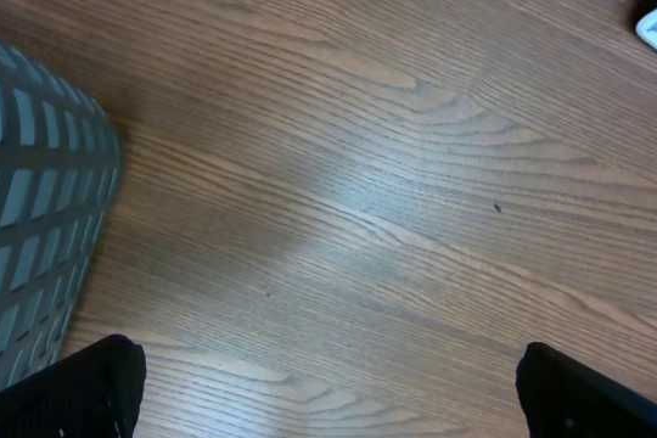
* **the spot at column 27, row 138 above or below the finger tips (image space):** above
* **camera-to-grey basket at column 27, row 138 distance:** 161 mm
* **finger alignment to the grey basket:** left 123 mm and up 32 mm
